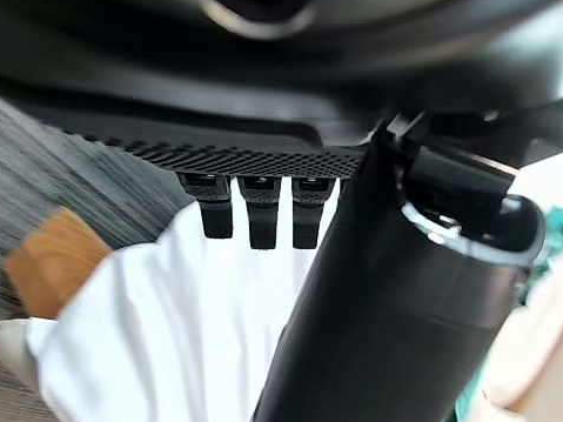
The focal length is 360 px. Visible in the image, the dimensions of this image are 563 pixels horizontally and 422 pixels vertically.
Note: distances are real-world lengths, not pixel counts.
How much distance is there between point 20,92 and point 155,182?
2.525 feet

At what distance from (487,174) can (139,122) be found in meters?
0.060

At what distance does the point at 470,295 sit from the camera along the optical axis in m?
0.060

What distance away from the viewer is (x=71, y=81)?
0.053 m

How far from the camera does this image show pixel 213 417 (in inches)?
13.14

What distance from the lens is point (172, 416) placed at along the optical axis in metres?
0.334

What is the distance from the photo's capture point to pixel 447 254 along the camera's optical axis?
58 millimetres

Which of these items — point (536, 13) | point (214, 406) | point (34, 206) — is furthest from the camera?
point (34, 206)

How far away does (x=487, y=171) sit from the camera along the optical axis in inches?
2.43

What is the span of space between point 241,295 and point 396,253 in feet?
1.132

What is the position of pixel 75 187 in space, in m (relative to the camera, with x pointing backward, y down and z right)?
(-0.685, -0.041, -0.377)

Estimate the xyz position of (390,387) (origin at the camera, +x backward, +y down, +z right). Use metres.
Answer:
(-0.070, 0.037, 0.023)

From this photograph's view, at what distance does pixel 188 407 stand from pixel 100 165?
513mm

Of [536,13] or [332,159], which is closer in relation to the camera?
[536,13]

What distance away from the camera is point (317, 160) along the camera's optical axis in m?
0.079

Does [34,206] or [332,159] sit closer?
[332,159]

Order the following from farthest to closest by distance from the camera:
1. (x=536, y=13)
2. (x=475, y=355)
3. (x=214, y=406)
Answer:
(x=214, y=406), (x=475, y=355), (x=536, y=13)

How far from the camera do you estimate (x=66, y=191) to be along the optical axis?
0.677m

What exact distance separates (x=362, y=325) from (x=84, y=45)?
63mm

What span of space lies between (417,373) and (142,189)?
2.549ft

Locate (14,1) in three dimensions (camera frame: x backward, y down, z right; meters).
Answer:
(-0.048, -0.026, -0.033)

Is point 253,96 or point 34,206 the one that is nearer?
point 253,96

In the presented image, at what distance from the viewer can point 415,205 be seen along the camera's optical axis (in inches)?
2.49
